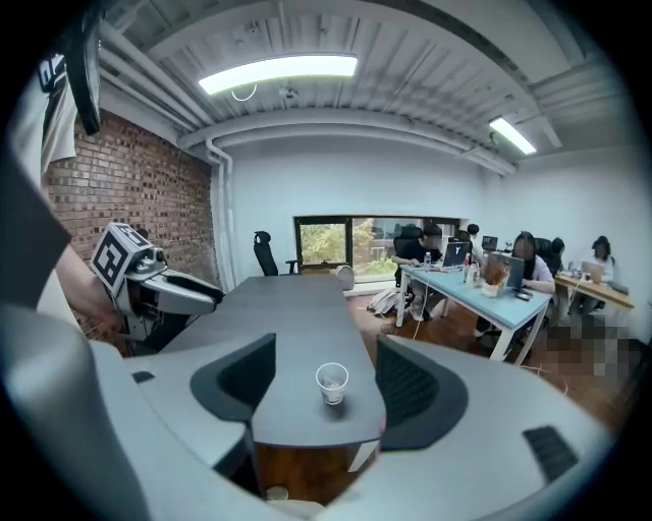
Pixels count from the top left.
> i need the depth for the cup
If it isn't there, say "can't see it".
32 cm.
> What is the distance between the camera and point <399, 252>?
192 cm.
